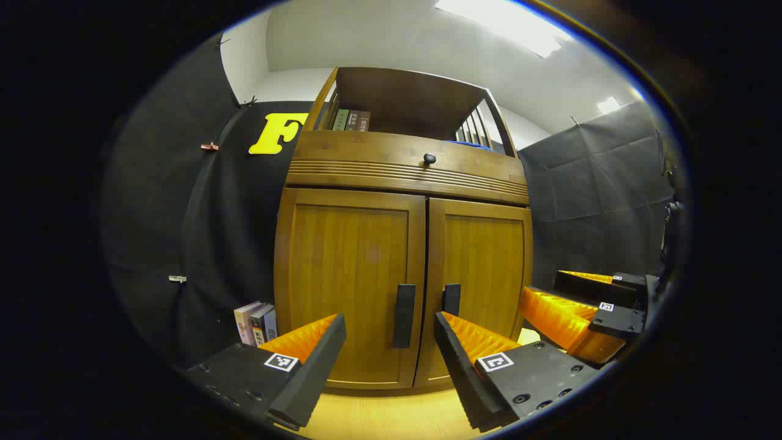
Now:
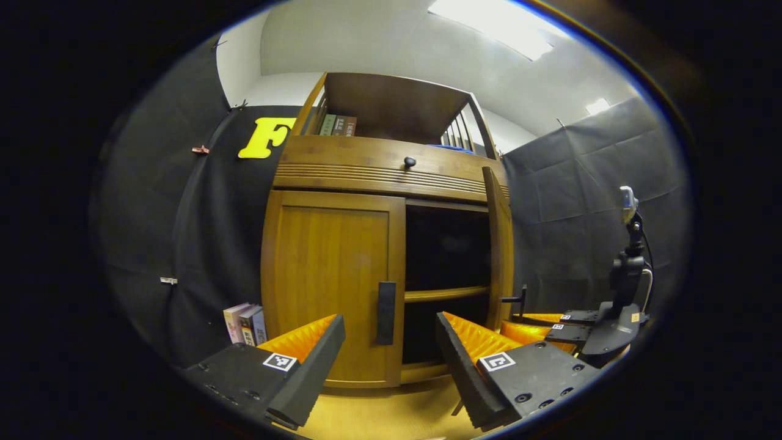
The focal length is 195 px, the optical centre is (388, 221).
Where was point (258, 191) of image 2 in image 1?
[270, 189]
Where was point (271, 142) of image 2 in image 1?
[282, 137]
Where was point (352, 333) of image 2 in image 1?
[365, 335]
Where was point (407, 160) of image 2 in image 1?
[426, 156]
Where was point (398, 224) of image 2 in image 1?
[417, 224]
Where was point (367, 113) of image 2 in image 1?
[380, 108]
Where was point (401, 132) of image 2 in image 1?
[415, 128]
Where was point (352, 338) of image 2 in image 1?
[367, 340]
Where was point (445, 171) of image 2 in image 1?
[464, 168]
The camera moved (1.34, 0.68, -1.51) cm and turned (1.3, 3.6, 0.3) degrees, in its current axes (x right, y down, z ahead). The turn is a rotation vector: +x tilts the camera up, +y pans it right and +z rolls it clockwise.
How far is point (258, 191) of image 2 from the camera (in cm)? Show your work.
Match in image 1: (270, 189)
Lens distortion: too large to triangulate
Depth ≈ 73.5 cm
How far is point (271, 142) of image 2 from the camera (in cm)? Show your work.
Match in image 1: (282, 137)
Lens distortion: too large to triangulate
Depth ≈ 79.1 cm
